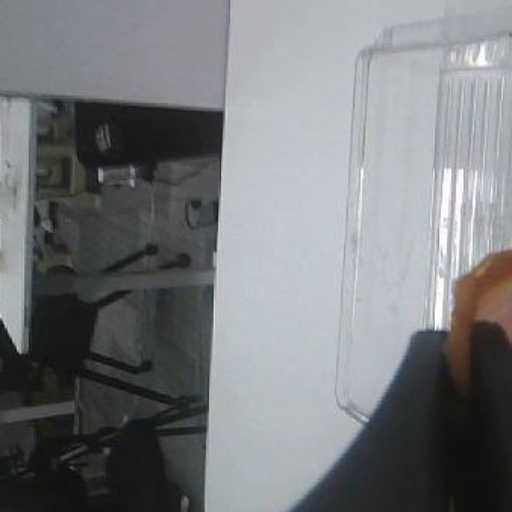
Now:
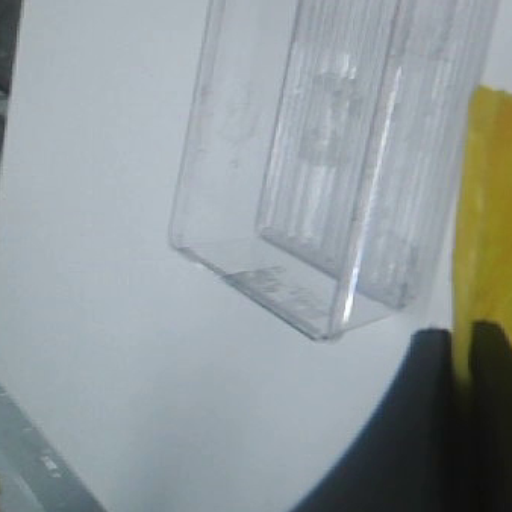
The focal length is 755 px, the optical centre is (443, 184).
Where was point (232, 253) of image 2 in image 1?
hidden
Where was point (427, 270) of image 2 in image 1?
out of view
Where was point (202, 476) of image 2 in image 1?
out of view
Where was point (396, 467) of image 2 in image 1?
on the gripper
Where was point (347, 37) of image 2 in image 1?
[483, 160]
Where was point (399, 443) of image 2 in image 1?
on the gripper
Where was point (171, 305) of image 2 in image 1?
hidden
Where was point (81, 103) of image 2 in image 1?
[271, 263]
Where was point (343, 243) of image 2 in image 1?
hidden
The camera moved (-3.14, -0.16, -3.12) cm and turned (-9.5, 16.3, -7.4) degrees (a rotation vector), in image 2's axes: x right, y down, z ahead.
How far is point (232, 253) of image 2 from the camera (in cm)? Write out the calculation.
Match in image 1: hidden, so can't triangulate
Depth by eye ≈ 42.4 cm
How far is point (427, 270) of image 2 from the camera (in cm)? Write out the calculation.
Match in image 1: out of view, so can't triangulate
Depth by eye ≈ 36.0 cm
